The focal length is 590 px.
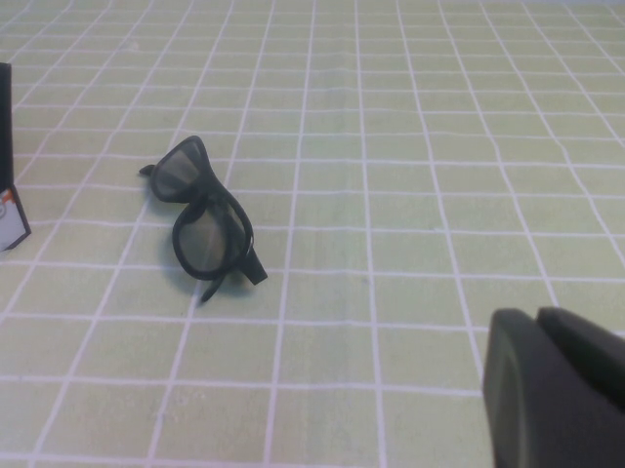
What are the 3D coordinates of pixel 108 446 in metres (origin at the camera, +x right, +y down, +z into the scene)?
(-0.084, 0.083, 0.249)

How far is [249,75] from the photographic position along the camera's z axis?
1.774ft

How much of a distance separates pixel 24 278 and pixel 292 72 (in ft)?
1.023

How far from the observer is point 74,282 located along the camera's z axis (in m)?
0.329

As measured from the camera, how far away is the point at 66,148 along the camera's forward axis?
17.32 inches

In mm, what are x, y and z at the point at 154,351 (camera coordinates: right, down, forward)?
(-76, 51, 289)

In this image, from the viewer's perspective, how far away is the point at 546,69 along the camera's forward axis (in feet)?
1.785

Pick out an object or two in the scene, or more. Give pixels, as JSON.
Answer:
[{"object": "glasses", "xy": [205, 225]}]

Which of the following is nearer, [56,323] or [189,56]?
[56,323]

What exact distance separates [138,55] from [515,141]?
0.366m

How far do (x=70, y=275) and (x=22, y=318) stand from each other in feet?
0.118

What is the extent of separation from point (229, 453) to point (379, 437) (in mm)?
63

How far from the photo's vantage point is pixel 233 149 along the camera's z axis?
1.436 ft

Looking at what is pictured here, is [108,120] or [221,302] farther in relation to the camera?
[108,120]

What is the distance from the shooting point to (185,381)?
27.5 centimetres

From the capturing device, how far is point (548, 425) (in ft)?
0.227

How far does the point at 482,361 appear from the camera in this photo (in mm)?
282

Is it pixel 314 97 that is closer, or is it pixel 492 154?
pixel 492 154
